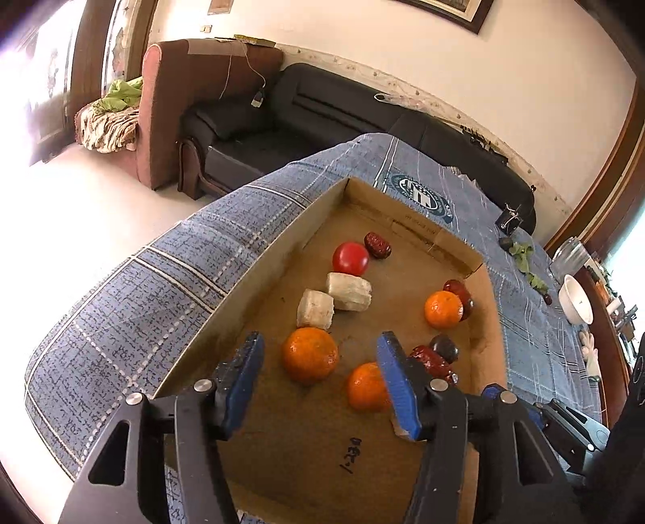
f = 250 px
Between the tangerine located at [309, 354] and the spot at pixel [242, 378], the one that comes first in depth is the spot at pixel [242, 378].
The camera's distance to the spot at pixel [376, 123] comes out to 1.175 m.
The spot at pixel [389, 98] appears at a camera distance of 1.109 m.
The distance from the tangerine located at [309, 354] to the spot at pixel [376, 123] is 1.394 m.
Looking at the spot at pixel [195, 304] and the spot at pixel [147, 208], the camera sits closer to the spot at pixel [195, 304].
